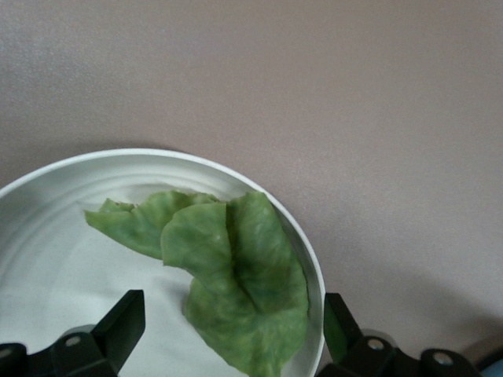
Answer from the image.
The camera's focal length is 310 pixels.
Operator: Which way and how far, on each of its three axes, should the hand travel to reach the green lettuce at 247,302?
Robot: Right by 0.7cm / up by 0.9cm / back by 1.4cm
